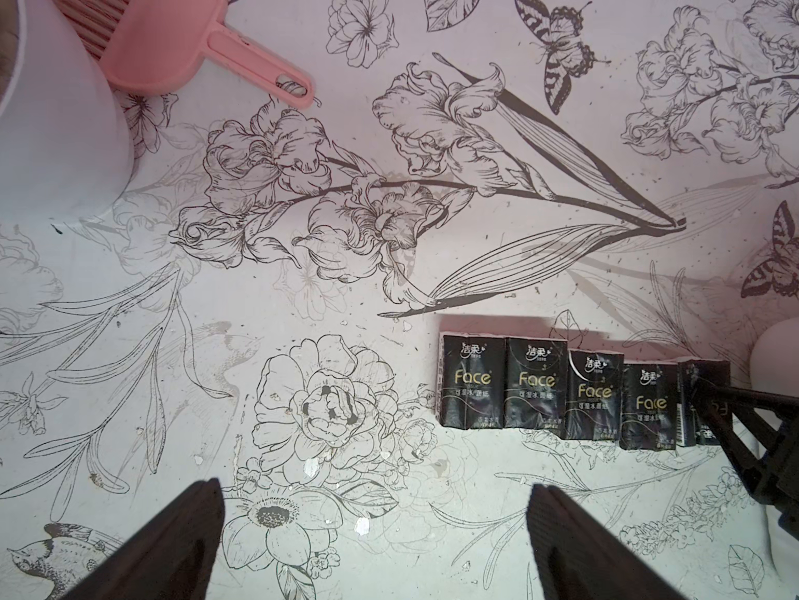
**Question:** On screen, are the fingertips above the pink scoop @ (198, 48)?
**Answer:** No.

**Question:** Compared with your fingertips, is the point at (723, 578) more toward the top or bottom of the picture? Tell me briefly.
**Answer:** The point at (723, 578) is nearer the bottom of the picture than the fingertips.

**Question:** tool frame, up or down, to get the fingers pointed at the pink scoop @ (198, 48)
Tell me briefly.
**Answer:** It's up.

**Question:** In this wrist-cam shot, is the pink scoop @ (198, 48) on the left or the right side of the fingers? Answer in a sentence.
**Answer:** With respect to the fingers, the pink scoop @ (198, 48) is located on the left.

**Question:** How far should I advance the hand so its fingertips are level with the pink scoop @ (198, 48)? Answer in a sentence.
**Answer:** The pink scoop @ (198, 48) lies ahead of the gripper tips, along the gripper axis, by 9 inches.

